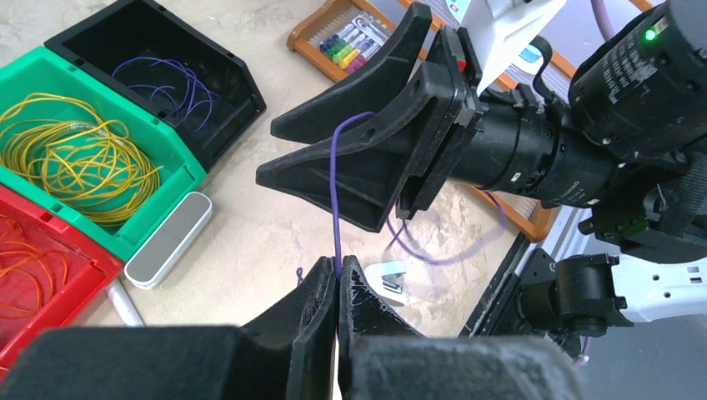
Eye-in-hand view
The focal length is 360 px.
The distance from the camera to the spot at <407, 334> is 0.08 m.
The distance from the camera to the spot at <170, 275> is 0.37 m.
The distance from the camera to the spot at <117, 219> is 0.36 m.
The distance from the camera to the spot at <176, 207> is 0.36 m.
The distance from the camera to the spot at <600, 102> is 0.17 m.
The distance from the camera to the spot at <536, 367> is 0.03 m.
